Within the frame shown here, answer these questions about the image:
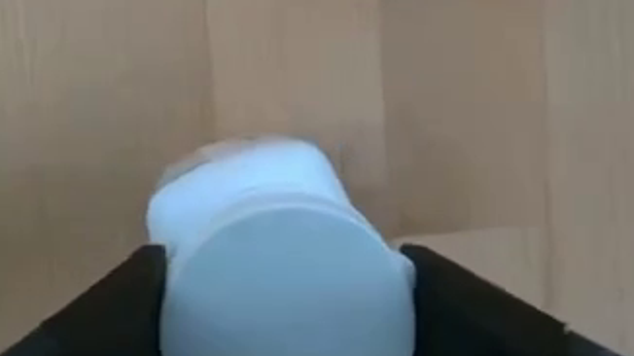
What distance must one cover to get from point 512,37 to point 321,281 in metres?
0.120

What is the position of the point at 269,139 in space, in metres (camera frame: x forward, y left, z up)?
(0.169, 0.013, 0.010)

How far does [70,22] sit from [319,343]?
112 mm

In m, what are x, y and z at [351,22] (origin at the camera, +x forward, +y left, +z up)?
(0.175, -0.009, 0.042)

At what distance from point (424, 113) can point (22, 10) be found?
0.365 ft

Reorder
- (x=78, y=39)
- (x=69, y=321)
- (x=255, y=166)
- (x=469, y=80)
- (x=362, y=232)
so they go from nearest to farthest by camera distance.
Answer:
(x=69, y=321)
(x=362, y=232)
(x=255, y=166)
(x=78, y=39)
(x=469, y=80)

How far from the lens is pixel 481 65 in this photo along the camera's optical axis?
0.184 meters

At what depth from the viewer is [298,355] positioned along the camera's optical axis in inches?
3.62

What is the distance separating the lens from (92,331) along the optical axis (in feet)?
0.228

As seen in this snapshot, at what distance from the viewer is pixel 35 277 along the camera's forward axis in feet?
0.528

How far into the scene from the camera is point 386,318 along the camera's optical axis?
9.4cm

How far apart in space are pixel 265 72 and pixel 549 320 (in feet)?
0.352

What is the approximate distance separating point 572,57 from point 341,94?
67mm

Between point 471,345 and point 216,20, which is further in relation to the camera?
point 216,20

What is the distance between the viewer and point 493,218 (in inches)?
7.44

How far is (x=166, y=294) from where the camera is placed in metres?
0.090

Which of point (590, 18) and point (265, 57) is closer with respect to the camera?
point (265, 57)

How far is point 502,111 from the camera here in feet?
0.614

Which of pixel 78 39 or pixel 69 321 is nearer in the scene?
pixel 69 321

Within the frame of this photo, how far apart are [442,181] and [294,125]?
45 millimetres

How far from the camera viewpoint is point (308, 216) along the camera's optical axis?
0.092 m

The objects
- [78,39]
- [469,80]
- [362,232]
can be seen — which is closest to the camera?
[362,232]

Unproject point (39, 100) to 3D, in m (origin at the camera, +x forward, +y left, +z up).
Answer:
(0.157, 0.072, 0.020)
